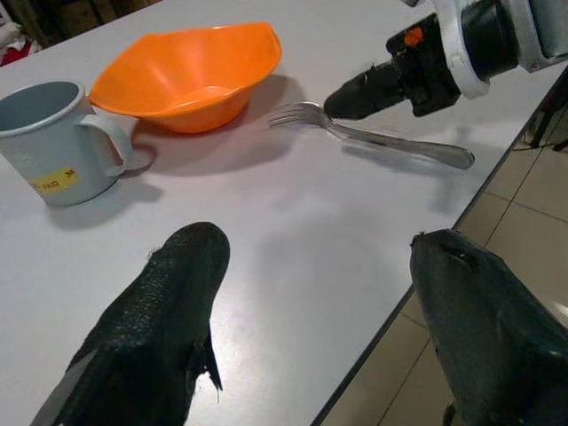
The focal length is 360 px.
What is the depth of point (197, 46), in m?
0.40
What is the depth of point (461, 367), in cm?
7.3
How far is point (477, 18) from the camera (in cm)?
19.8
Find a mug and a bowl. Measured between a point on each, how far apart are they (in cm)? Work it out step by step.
Mug: at (54, 142), depth ≈ 25.8 cm
Bowl: at (192, 70), depth ≈ 40.0 cm
Difference in the image plane ≈ 12.5 cm
Depth difference = 40.0 - 25.8 = 14.2 cm
Total distance = sqrt(difference in the image plane^2 + depth difference^2) = sqrt(12.5^2 + 14.2^2) = 18.9 cm
